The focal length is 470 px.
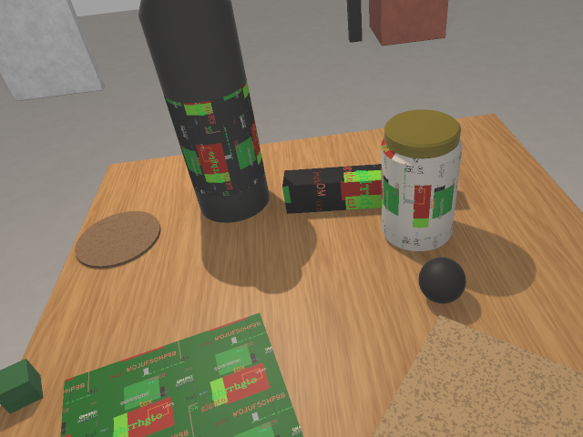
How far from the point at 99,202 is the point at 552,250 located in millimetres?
550

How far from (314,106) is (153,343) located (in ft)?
7.127

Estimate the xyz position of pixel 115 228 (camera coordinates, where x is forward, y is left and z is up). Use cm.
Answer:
(57.7, 21.1, -1.3)

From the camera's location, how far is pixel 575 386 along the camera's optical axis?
0.991 ft

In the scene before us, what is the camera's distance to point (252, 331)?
403 millimetres

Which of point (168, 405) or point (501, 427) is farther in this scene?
point (168, 405)

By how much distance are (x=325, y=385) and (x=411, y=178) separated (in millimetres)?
197

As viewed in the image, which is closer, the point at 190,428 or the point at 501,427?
the point at 501,427

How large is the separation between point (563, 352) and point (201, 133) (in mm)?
393

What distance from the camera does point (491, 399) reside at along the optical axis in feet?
0.998

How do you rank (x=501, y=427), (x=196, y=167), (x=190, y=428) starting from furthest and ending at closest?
(x=196, y=167) > (x=190, y=428) > (x=501, y=427)

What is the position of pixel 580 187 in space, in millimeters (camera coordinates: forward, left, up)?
(1694, -1097, 120)

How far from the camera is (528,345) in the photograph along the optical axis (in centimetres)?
38.2

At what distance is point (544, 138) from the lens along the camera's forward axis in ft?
6.482

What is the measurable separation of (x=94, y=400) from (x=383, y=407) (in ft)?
0.740

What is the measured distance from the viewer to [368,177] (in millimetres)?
528

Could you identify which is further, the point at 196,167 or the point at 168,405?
the point at 196,167

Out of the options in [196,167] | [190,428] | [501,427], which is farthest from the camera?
[196,167]

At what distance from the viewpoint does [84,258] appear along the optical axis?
1.776 ft

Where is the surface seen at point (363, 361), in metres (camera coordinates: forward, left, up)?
(0.393, -0.061, -0.122)

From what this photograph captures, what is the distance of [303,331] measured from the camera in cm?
42.6

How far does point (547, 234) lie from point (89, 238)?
518 mm

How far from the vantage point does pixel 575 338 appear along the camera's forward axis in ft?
1.248
